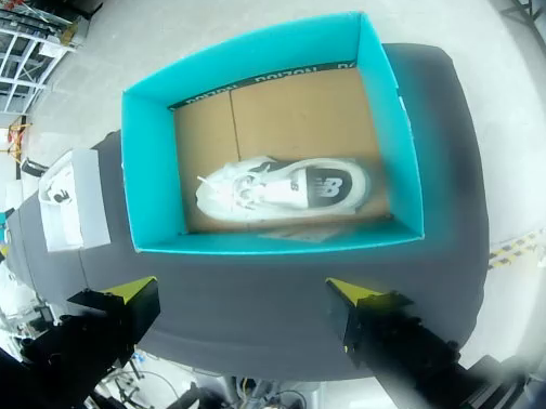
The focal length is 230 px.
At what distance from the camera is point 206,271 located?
0.462 metres

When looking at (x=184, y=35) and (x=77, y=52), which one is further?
(x=77, y=52)

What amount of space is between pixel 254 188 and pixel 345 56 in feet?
0.891

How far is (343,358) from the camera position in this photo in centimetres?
40.0

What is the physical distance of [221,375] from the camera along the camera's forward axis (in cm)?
104.2

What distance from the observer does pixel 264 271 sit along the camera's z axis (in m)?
0.428

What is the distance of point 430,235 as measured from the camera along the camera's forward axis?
13.45 inches

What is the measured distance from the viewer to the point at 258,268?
431 mm

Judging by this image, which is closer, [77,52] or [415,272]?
[415,272]

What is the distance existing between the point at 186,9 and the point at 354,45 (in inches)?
69.99

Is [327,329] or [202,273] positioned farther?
[202,273]

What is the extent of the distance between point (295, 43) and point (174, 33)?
1643 mm

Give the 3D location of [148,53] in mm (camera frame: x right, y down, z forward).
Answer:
(-953, -1220, 1337)

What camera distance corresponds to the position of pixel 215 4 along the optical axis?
45.53 inches

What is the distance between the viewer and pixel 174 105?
0.423 metres

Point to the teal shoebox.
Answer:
(267, 235)

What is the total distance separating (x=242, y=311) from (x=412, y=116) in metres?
0.506

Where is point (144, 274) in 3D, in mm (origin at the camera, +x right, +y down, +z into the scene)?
(-332, 189, 515)
